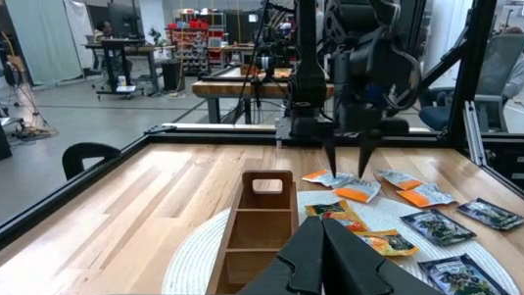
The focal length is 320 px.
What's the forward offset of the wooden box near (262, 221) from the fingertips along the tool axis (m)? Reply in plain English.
For the fingertips to be even with the wooden box near (262, 221), the arm must advance 0.244 m.
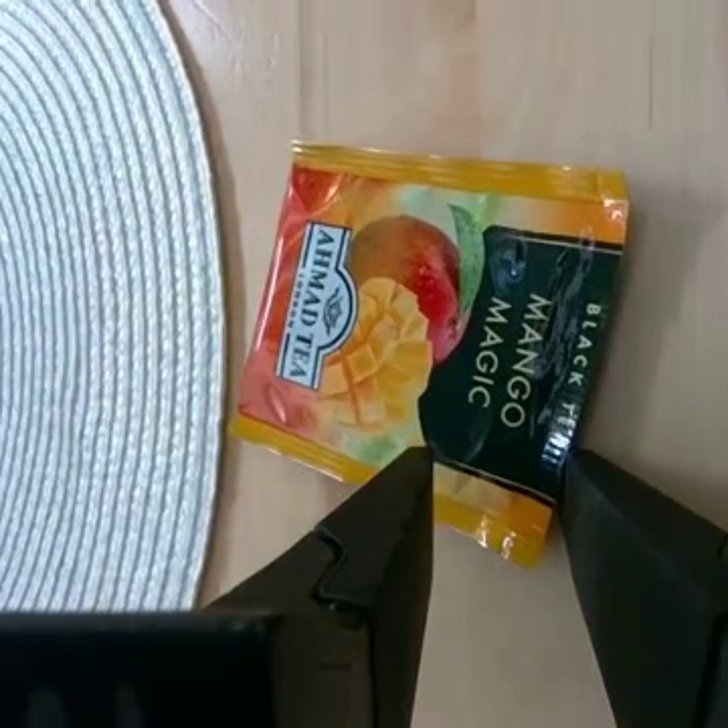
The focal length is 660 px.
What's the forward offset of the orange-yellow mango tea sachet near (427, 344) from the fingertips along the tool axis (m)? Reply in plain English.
For the fingertips to be even with the orange-yellow mango tea sachet near (427, 344), the arm must advance 0.014 m.
